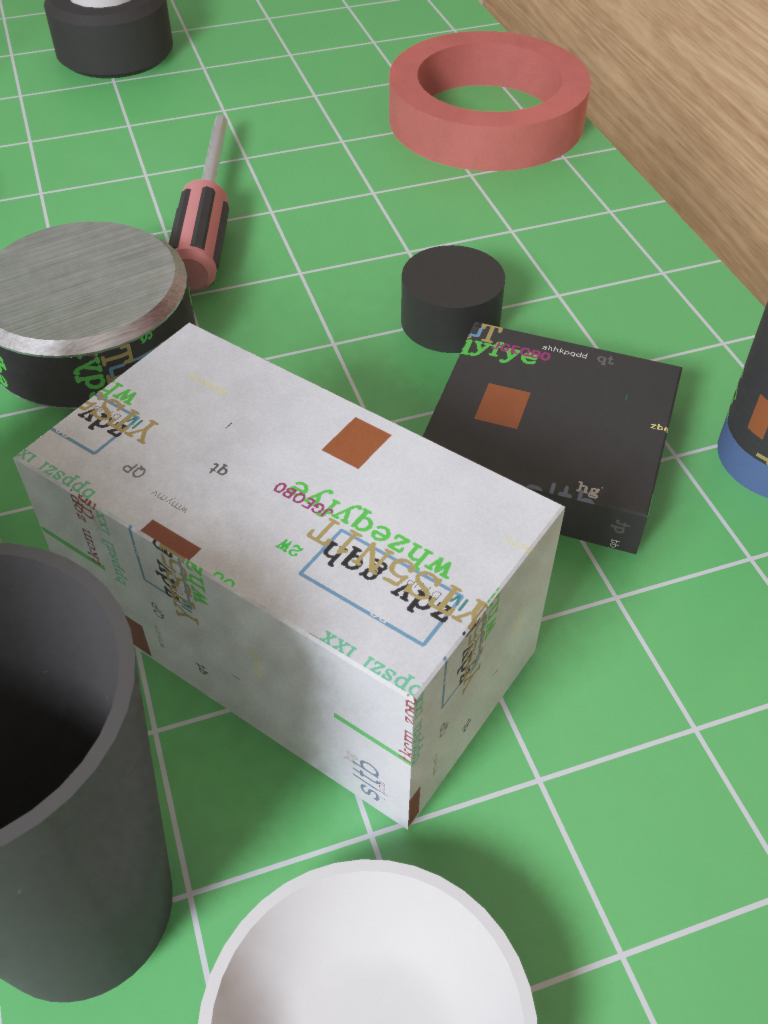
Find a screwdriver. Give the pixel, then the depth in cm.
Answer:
[202, 217], 44.4 cm

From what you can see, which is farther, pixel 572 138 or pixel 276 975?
pixel 572 138

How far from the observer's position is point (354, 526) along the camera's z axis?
265 mm

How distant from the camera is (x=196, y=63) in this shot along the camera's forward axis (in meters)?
0.588

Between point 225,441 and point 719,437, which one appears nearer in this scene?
point 225,441

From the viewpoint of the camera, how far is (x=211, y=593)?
0.854 feet

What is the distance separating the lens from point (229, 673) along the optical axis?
11.40 inches

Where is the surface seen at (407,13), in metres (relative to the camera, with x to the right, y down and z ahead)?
(0.015, -0.313, 0.632)

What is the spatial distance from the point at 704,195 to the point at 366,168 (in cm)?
43.9

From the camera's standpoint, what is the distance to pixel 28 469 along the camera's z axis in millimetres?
280

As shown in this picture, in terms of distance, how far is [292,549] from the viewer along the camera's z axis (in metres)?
0.260

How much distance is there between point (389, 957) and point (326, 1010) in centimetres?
2.0

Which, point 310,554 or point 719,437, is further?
point 719,437

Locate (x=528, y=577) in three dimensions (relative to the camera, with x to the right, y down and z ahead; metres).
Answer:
(0.039, 0.018, 0.271)

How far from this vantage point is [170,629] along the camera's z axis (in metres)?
0.295

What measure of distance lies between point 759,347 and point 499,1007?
0.734 ft

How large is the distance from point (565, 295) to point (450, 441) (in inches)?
5.01

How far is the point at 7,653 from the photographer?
22.9cm
